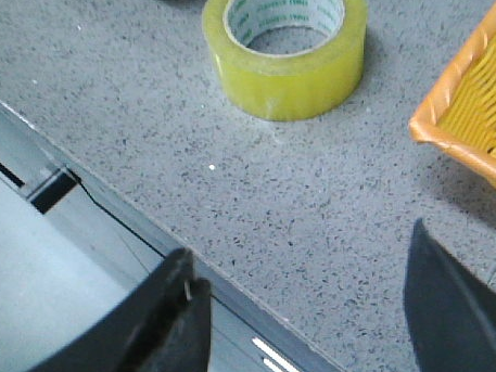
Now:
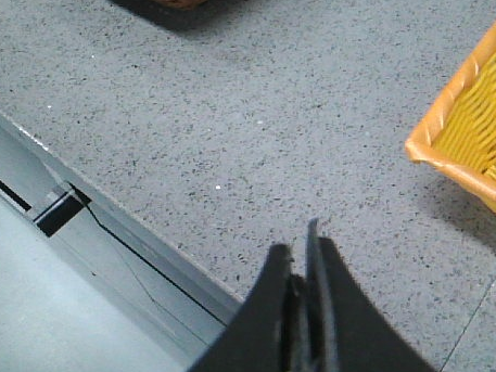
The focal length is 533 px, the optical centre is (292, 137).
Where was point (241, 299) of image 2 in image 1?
[237, 284]
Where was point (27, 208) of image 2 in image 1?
[20, 185]
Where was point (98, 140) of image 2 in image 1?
[86, 117]
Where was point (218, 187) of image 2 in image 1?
[212, 166]
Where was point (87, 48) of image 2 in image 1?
[73, 18]
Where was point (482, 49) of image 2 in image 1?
[491, 19]
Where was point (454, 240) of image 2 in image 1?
[458, 222]
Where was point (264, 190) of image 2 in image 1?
[260, 170]
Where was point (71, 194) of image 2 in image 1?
[63, 171]
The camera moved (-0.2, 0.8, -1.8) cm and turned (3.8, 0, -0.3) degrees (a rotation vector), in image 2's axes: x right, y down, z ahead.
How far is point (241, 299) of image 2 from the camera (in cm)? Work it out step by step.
Match in image 1: (237, 284)
Lens distortion: small
With the camera's turn undone = (237, 284) rotated by (-3.8, 0, 0.3) degrees = (235, 323)
Parallax in y = 323 − 299 = 24 px
Pixels from centre = 323 − 137 = 186 px
Depth = (focal length × move down − pixels from centre × move ahead) / parallax = (533 × 0.8 − 186 × (-1.8)) / 24 = (426.4 − (-334.8)) / 24 = 761.2 / 24 = 31.7 cm
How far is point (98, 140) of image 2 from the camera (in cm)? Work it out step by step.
Match in image 1: (86, 117)
Lens distortion: small
With the camera's turn undone = (86, 117) rotated by (-3.8, 0, 0.3) degrees = (86, 151)
Parallax in x = 86 − 98 = -12 px
Pixels from centre = 86 − 292 = -206 px
Depth = (focal length × move right − pixels from centre × move ahead) / parallax = (533 × (-0.2) − (-206) × (-1.8)) / (-12) = (-106.6 − 370.8) / (-12) = -477.4 / (-12) = 39.8 cm
